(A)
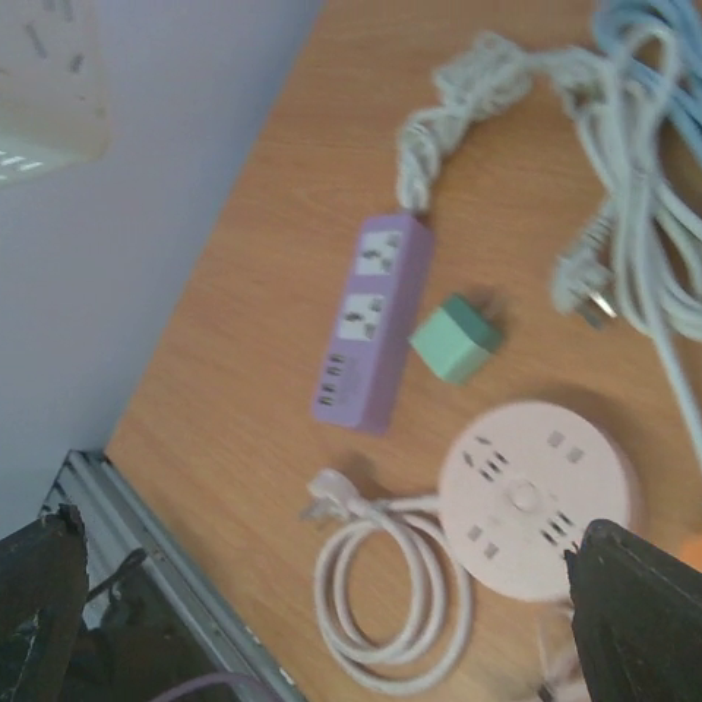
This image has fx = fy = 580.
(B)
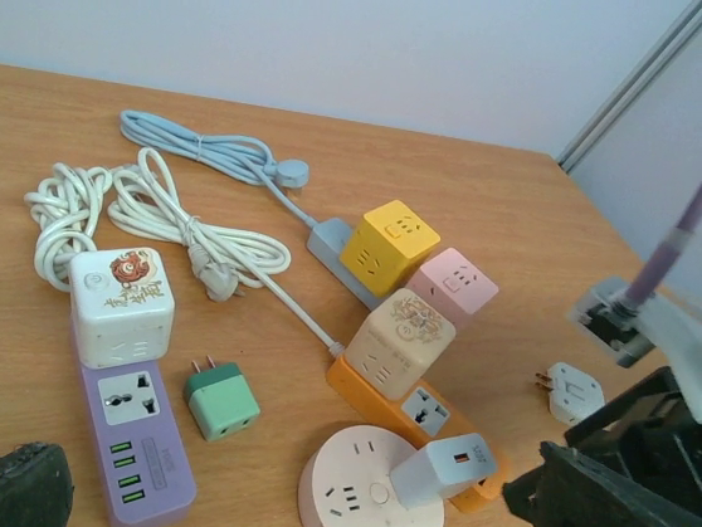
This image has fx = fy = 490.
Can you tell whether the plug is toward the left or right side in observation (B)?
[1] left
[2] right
1
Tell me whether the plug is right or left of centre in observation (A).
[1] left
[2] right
2
